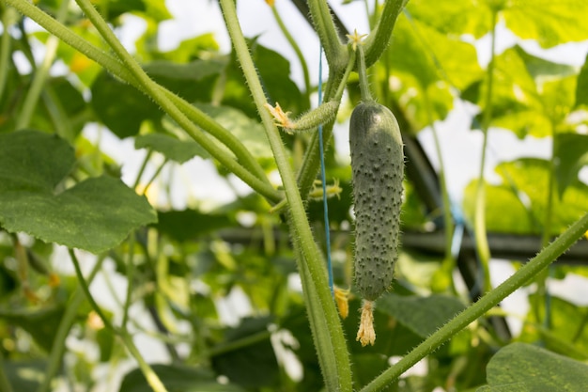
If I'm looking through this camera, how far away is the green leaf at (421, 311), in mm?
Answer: 723 millimetres
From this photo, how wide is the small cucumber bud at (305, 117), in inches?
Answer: 0.3 inches
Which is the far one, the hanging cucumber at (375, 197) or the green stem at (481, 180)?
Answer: The green stem
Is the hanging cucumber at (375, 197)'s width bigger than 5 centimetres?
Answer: Nope
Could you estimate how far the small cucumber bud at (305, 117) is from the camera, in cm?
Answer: 51.7 centimetres
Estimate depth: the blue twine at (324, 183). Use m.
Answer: 0.591 metres
